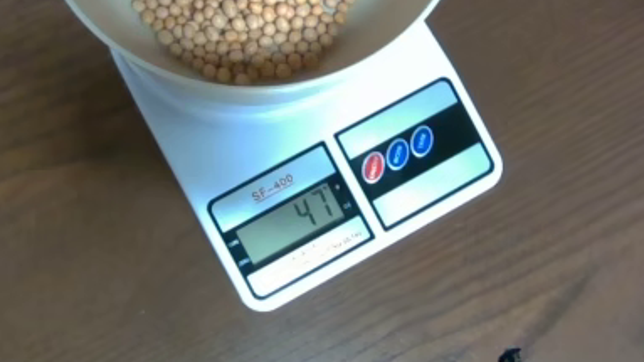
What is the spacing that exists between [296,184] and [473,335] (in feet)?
0.393

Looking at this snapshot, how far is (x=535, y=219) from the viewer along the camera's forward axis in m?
0.306

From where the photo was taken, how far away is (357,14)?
0.875ft

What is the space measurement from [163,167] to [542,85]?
8.38 inches

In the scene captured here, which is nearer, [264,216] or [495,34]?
[264,216]

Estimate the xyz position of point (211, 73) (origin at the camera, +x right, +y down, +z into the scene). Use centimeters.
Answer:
(-5.2, -5.0, 25.2)

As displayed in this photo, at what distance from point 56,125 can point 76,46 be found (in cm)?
4.7

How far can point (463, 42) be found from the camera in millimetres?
322

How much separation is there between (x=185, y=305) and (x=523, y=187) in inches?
7.47

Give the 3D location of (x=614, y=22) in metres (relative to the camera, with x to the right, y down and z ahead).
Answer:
(0.163, -0.089, 0.337)

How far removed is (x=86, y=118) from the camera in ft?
0.931

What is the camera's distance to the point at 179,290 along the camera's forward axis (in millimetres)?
273

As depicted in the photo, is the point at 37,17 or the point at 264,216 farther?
the point at 37,17

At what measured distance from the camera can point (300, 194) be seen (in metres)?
0.273

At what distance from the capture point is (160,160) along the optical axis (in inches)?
11.21

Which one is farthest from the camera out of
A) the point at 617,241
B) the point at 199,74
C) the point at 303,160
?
the point at 617,241

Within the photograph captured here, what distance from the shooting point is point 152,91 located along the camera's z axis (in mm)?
268

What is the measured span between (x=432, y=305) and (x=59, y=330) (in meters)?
0.193

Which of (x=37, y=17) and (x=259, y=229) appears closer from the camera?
(x=259, y=229)

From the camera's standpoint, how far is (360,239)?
0.277 meters

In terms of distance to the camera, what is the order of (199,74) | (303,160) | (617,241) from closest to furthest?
(199,74) → (303,160) → (617,241)

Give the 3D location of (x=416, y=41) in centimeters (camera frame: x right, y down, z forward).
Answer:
(4.7, -7.2, 29.5)

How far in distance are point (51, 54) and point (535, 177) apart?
0.273 m
